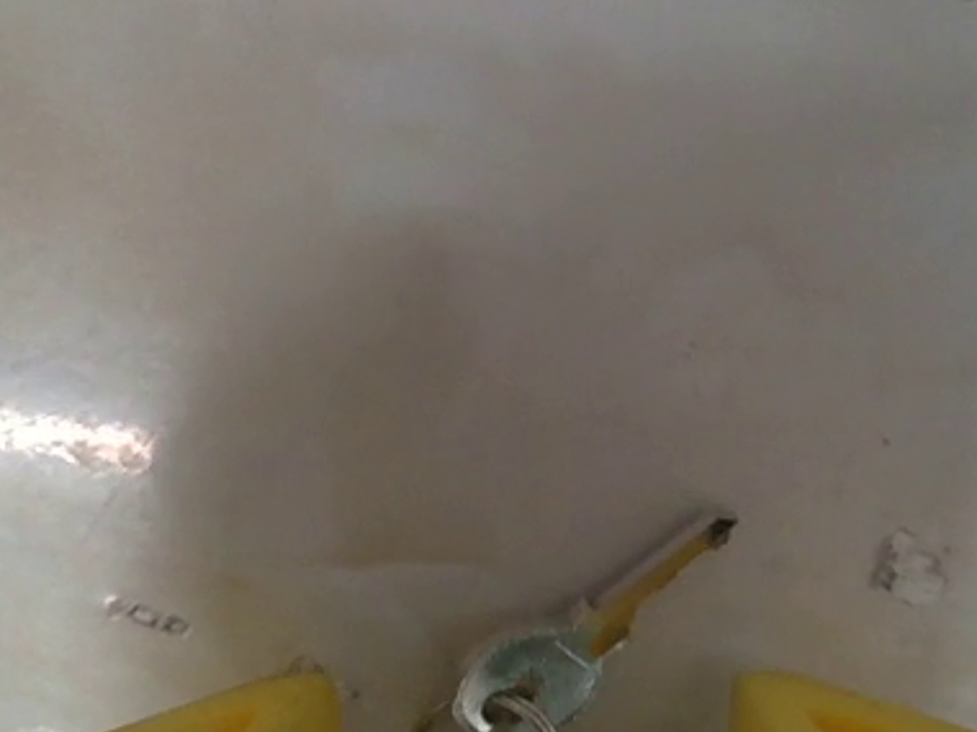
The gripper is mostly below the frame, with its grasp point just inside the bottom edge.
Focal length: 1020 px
(1) offset fingertips→the key near <548, 663>, gripper frame, all three axes
Solution: Right 1 millimetre / up 7 millimetres / back 0 millimetres.
